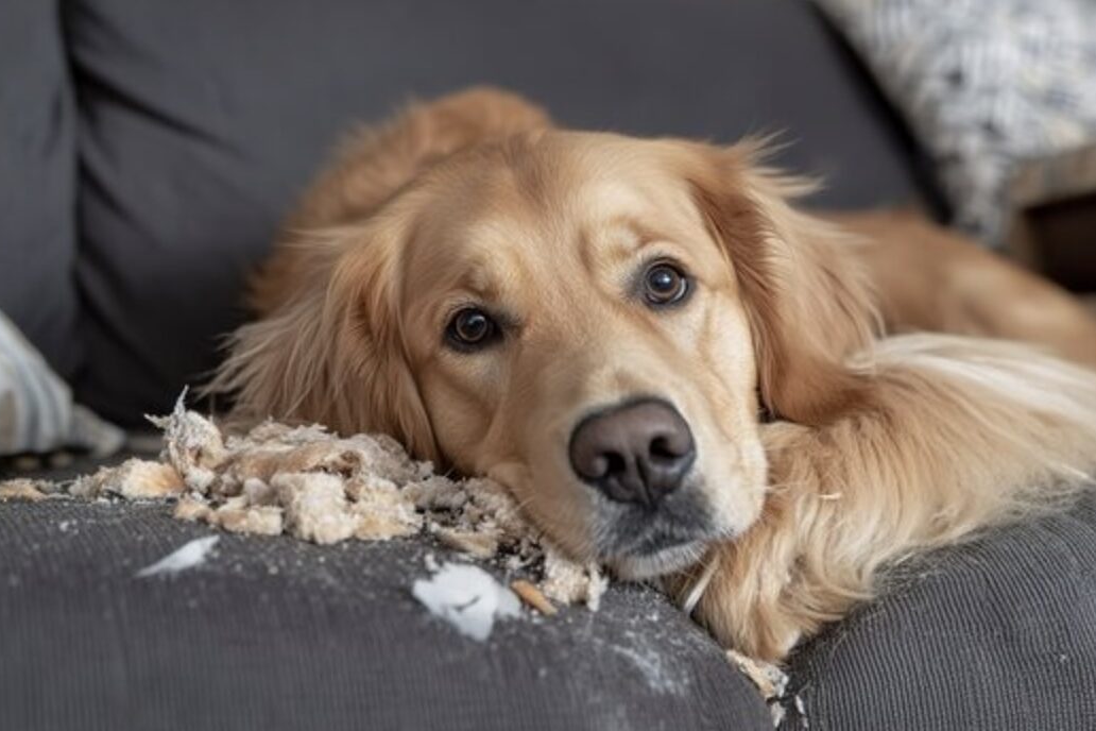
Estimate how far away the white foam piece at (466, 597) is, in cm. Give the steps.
Endpoints: (415, 580), (489, 637)
True size ≈ 2.8 cm
Apparent size = √((489 - 415)² + (637 - 580)²) = 93 px
Focal length ≈ 2080 px
Depth = focal length × true size / apparent size = 2080 × 2.8 / 93 = 62.6 cm
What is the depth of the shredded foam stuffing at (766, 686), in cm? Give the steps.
Endpoints: (729, 649), (781, 724)
True size ≈ 2.9 cm
Apparent size = √((781 - 729)² + (724 - 649)²) = 91 px
Depth = focal length × true size / apparent size = 2080 × 2.9 / 91 = 66.3 cm
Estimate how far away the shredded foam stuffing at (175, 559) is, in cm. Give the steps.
Endpoints: (137, 578), (219, 537)
True size ≈ 2.7 cm
Apparent size = √((219 - 137)² + (578 - 537)²) = 92 px
Depth = focal length × true size / apparent size = 2080 × 2.7 / 92 = 61.0 cm
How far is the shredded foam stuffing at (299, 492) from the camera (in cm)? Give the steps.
Endpoints: (0, 484), (600, 597)
True size ≈ 20.3 cm
Apparent size = √((600 - 0)² + (597 - 484)²) = 611 px
Depth = focal length × true size / apparent size = 2080 × 20.3 / 611 = 69.1 cm
